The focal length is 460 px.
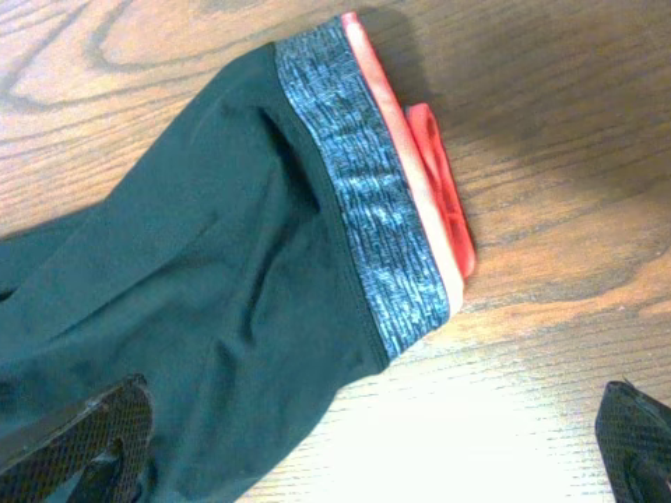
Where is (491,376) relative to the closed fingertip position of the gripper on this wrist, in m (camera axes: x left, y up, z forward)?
(-0.072, -0.030, 0.132)

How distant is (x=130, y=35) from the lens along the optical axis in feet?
1.07

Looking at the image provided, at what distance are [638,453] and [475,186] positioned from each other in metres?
0.17

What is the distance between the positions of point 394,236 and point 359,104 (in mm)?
66

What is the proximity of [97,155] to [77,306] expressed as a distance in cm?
10.6

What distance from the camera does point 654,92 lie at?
202 mm

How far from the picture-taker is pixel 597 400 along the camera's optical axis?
0.21 meters

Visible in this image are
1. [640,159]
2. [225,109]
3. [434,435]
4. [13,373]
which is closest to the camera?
[640,159]

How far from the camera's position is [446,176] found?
23.0 centimetres

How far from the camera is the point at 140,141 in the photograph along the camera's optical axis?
1.047 feet

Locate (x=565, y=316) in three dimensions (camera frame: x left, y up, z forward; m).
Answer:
(-0.113, -0.032, 0.214)

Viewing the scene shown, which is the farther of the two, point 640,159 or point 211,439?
point 211,439

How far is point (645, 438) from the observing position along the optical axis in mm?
75

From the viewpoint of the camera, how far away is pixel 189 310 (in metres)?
0.29

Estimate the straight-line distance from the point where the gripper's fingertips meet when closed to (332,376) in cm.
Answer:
16.1

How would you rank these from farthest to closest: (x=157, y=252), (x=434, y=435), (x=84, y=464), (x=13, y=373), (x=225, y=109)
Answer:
(x=13, y=373) > (x=157, y=252) > (x=225, y=109) > (x=434, y=435) > (x=84, y=464)

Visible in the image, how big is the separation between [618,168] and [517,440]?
143 mm

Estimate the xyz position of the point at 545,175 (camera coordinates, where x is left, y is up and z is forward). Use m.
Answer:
(-0.106, 0.039, 0.220)

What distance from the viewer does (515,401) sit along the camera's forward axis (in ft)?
0.73

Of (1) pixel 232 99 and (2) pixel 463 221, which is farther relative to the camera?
(1) pixel 232 99

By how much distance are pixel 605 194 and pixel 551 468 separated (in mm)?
137

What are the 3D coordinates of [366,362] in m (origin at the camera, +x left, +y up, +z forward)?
(-0.017, -0.058, 0.238)

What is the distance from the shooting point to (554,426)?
214 mm

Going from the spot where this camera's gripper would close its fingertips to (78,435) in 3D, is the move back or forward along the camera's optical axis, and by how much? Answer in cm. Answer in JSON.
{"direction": "back", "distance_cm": 1.8}

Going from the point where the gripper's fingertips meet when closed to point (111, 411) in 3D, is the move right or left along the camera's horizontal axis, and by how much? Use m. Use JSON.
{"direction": "left", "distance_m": 0.048}

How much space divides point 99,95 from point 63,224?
0.10 m

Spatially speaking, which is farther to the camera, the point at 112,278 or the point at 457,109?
the point at 112,278
